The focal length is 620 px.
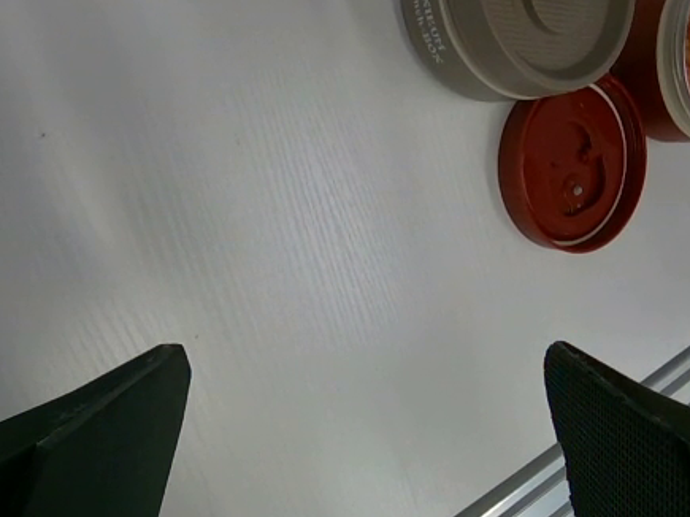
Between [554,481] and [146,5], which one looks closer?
[146,5]

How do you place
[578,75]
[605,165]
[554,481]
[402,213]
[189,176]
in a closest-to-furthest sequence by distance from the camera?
[189,176]
[578,75]
[402,213]
[605,165]
[554,481]

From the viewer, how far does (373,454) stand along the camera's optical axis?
0.36m

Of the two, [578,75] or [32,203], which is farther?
[578,75]

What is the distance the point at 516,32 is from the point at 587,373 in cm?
23.1

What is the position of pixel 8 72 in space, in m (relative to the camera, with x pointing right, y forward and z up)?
(-0.139, 0.259, 0.077)

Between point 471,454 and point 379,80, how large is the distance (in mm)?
243

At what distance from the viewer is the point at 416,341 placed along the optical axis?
14.57 inches

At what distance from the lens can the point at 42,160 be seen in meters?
0.27

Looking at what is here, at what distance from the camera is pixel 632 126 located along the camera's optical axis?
1.356ft

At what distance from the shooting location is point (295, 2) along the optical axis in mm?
313

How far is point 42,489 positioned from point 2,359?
213 mm

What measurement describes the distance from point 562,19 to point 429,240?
136mm

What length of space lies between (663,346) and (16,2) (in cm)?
48.3

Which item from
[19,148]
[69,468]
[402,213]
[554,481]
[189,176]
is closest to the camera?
[69,468]

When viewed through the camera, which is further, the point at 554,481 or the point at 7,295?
the point at 554,481

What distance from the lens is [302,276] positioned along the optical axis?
331 mm

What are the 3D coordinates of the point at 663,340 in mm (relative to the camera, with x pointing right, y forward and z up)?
(254, 483, -65)

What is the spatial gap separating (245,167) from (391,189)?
0.09 meters

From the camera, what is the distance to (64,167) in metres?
0.27

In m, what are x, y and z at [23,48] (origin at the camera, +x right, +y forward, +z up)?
(-0.133, 0.260, 0.087)

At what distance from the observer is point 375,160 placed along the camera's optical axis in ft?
1.13

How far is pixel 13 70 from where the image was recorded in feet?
0.85
